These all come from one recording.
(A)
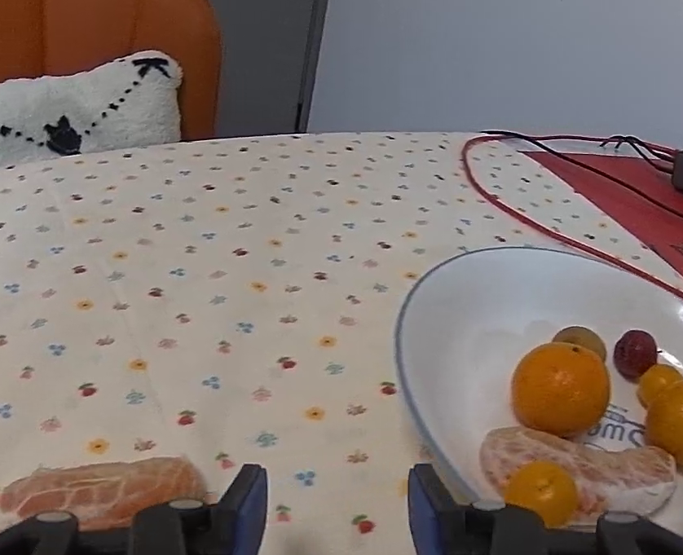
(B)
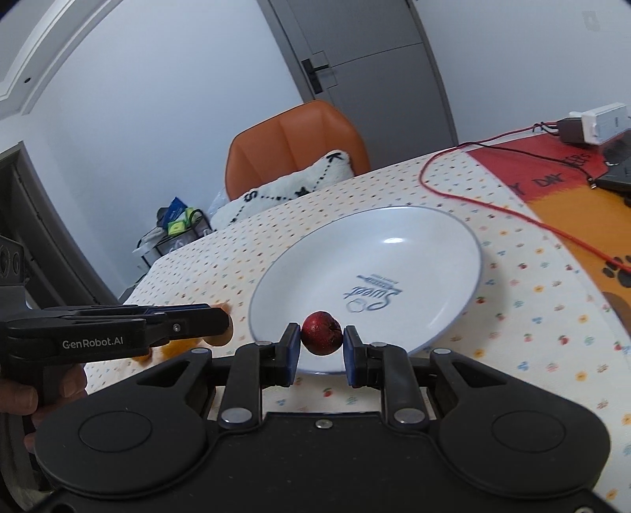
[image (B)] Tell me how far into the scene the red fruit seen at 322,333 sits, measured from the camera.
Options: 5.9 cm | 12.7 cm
12.7 cm
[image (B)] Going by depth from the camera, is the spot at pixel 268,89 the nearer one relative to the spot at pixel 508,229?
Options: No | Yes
No
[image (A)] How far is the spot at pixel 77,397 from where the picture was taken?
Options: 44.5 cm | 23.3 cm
23.3 cm
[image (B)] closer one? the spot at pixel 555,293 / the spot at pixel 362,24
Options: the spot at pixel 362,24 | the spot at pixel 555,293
the spot at pixel 555,293
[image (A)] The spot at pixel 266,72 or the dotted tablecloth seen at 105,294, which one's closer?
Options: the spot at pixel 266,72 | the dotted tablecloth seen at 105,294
the dotted tablecloth seen at 105,294
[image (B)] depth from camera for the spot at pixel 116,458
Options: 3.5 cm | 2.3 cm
3.5 cm
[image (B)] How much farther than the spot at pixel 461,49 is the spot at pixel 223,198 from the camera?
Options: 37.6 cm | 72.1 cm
72.1 cm
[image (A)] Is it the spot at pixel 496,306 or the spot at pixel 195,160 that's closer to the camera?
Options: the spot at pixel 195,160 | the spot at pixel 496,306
the spot at pixel 496,306
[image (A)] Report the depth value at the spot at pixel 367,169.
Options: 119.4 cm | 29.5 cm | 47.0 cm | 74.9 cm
47.0 cm
